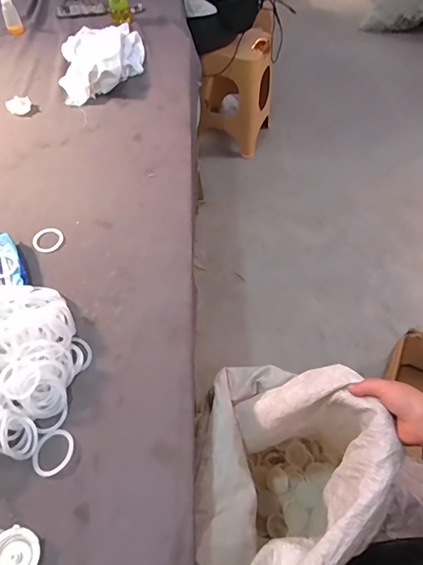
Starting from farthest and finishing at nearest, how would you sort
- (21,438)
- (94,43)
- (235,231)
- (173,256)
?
(235,231) → (94,43) → (173,256) → (21,438)

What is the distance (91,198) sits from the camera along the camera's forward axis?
2.974 feet

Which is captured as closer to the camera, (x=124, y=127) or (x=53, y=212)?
(x=53, y=212)

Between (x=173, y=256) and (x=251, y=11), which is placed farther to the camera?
(x=251, y=11)

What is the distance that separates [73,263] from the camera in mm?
790

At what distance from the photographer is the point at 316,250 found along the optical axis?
5.700 feet

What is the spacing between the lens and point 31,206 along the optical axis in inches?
34.45

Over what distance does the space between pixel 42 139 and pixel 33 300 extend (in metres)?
0.523

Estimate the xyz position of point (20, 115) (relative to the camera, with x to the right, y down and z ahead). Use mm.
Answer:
(-497, -433, 1091)

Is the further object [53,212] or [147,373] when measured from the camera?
[53,212]

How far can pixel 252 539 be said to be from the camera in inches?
25.23

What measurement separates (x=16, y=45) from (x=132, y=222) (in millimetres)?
879

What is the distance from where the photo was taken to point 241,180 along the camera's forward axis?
79.87 inches

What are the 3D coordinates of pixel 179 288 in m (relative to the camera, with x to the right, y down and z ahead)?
(-0.057, 0.011, 0.740)

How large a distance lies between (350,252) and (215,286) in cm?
59.3

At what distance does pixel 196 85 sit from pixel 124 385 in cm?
102.9

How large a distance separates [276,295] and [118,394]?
1.092 meters

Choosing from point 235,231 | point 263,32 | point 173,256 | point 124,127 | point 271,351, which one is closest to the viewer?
point 173,256

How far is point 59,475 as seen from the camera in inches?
22.01

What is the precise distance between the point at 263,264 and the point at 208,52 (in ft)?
3.454

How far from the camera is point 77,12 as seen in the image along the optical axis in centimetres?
149.9

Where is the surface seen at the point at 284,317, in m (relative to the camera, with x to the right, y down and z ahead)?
(0.277, 0.135, 1.598)

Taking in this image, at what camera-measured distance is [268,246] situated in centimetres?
176.9
